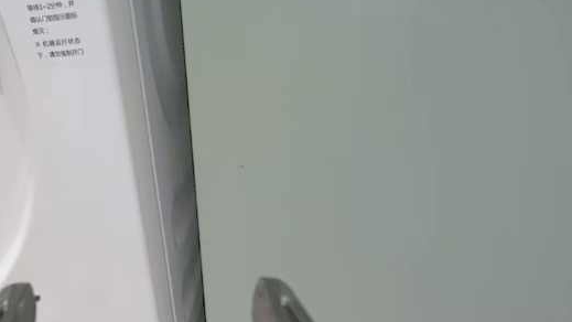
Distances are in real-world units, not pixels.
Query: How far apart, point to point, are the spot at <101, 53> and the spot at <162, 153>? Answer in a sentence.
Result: That's roughly 8.4 centimetres.
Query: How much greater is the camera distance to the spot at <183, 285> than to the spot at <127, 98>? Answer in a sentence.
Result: It's 10.4 centimetres deeper.
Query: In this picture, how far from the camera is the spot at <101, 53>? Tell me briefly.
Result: 30.8 centimetres or so.
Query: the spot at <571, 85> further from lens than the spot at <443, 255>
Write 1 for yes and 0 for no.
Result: 0
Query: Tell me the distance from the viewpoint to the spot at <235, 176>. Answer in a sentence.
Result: The spot at <235, 176> sits about 36.1 centimetres away.
